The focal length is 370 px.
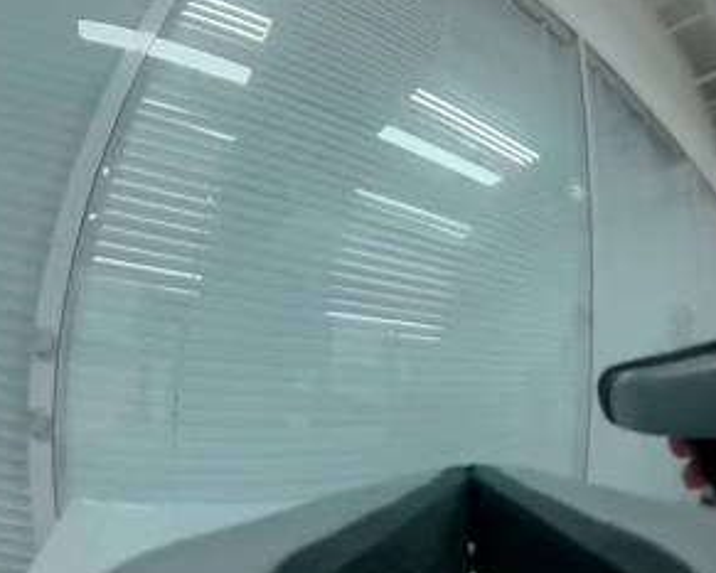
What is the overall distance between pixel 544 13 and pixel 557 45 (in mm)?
150

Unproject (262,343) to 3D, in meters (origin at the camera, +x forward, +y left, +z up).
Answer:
(0.528, 0.136, -0.079)

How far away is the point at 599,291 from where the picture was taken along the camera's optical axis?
98.2 cm

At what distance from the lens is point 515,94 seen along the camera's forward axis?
89.2cm

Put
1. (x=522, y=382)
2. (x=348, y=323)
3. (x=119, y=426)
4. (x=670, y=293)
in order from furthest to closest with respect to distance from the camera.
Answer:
(x=670, y=293)
(x=522, y=382)
(x=348, y=323)
(x=119, y=426)

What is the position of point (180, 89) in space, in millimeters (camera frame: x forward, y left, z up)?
(512, 272, 287)

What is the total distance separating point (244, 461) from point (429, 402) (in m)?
0.331

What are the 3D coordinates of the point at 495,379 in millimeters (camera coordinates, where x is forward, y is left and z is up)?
(737, -288, -202)

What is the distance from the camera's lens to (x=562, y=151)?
963mm

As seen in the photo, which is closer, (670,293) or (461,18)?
(461,18)

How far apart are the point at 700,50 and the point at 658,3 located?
584 mm

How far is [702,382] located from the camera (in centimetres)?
8.7

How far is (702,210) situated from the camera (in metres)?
1.644

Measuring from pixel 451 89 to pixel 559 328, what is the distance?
2.155 ft

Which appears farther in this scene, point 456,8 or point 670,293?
point 670,293

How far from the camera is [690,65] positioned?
76.91 inches

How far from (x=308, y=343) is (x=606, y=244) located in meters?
1.029

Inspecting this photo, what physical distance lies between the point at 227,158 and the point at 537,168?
0.769m

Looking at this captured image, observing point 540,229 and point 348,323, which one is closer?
point 348,323

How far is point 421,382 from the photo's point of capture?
65.0 centimetres

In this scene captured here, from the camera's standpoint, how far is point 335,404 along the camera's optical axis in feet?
1.863

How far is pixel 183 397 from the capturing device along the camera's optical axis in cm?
47.1

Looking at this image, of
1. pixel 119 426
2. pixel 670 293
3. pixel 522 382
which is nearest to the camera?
pixel 119 426
